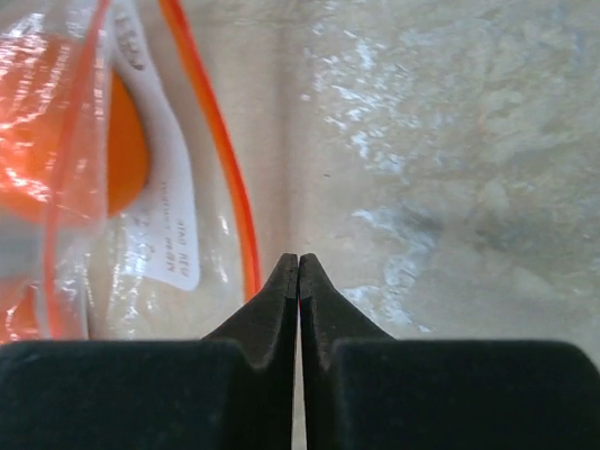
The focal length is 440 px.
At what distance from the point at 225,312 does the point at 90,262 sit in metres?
0.10

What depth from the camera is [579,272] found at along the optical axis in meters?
0.14

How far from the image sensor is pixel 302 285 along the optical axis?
11.3 cm

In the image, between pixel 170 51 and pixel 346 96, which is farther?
pixel 170 51

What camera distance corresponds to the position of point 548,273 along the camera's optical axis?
5.88 inches

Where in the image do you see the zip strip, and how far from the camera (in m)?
(225, 150), 0.193 m

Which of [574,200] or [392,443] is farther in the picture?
[574,200]

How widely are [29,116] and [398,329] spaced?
172mm

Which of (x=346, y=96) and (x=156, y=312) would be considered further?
(x=156, y=312)

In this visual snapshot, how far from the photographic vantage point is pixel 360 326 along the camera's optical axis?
86 mm

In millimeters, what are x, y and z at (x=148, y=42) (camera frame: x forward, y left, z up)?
(193, 67, 81)

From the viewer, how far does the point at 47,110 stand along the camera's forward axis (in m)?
0.17

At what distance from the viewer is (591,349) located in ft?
0.49

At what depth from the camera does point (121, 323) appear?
26.2 cm

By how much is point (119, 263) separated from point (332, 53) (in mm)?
165

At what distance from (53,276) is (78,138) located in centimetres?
11.2

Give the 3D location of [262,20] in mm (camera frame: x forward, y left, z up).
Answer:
(167, 15, 78)

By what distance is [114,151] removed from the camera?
18.5 centimetres
